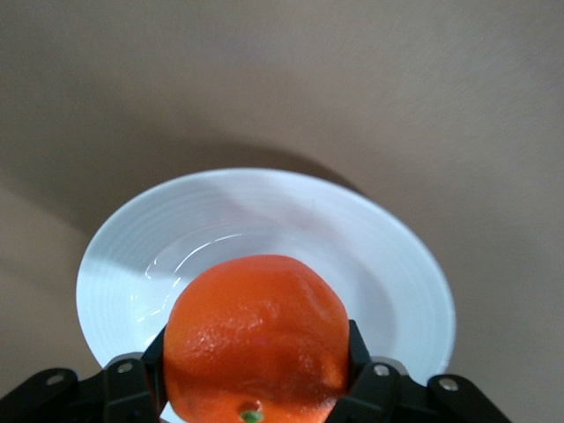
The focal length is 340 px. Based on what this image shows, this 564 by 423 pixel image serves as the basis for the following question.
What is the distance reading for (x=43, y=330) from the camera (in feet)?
0.832

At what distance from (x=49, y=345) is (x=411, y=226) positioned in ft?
0.909

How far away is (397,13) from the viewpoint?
0.478 ft

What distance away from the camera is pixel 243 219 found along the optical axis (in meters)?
0.179

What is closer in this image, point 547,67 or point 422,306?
point 547,67

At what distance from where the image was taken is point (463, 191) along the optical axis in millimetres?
177

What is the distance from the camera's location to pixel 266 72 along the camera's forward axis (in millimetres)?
161

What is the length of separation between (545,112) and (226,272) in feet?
0.526

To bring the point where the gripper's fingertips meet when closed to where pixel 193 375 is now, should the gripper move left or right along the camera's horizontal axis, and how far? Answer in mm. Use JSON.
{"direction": "left", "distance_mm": 19}

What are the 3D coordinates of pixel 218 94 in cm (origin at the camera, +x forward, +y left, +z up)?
(16.7, 3.3, 5.9)

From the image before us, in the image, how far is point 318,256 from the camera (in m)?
0.187

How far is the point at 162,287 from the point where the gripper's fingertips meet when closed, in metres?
0.078

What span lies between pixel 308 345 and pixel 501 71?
144mm

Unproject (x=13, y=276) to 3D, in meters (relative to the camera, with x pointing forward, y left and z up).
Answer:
(0.232, 0.186, -0.042)

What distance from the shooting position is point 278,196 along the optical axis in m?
0.164

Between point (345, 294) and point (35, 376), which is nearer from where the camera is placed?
point (35, 376)

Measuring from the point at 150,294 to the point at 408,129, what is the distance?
174 mm

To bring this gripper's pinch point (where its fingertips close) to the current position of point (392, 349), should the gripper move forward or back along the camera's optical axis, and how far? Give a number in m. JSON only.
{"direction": "forward", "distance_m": 0.038}

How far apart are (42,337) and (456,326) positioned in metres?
0.297

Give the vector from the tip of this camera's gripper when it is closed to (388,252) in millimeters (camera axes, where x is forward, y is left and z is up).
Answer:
(7, -62, 44)

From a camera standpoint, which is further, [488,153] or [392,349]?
[392,349]

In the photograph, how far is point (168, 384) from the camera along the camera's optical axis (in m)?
0.116

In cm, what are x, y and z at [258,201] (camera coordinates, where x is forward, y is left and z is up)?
(16.8, 1.3, 0.7)

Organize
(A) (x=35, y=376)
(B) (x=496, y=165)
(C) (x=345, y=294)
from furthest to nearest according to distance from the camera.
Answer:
(C) (x=345, y=294) → (B) (x=496, y=165) → (A) (x=35, y=376)

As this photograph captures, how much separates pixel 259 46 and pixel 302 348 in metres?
0.130

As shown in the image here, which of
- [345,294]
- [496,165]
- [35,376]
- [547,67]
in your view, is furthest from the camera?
[345,294]

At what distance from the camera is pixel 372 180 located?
179 mm
